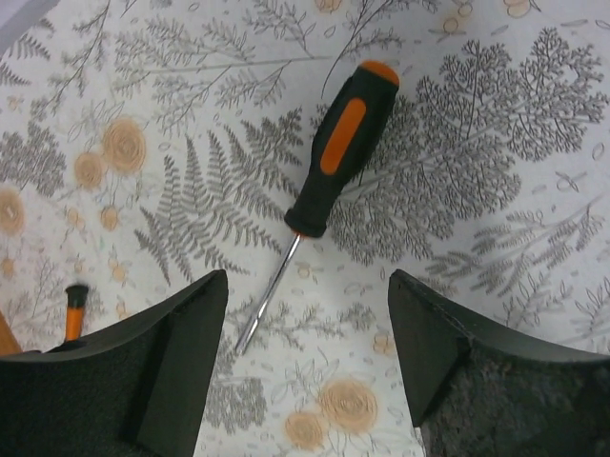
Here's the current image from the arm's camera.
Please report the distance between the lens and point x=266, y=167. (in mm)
I'd estimate 233mm.

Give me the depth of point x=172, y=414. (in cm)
9.2cm.

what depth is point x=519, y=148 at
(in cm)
I'd estimate 18.6cm.

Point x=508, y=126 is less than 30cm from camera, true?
Yes.

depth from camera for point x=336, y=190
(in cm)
20.1cm.

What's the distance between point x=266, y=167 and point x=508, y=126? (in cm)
Straight line: 13.6cm.

